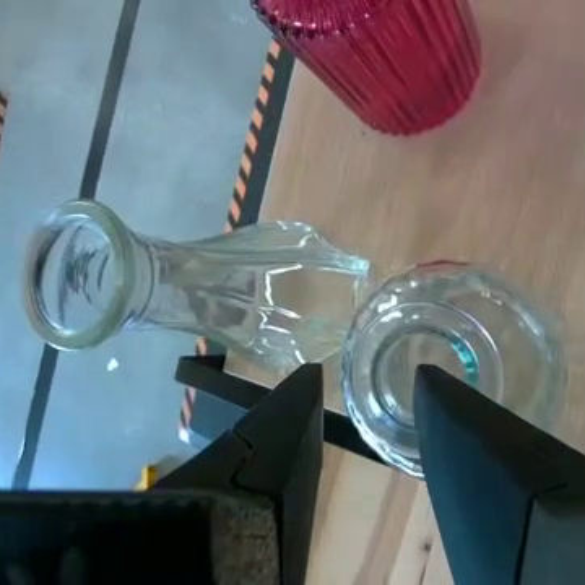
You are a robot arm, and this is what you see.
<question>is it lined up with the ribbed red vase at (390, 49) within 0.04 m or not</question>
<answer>no</answer>
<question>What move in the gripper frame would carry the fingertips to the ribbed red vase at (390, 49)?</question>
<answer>0.010 m to the right, 0.072 m up, 0.084 m forward</answer>
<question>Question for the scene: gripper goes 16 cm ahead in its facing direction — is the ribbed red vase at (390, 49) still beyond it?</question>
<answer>no</answer>
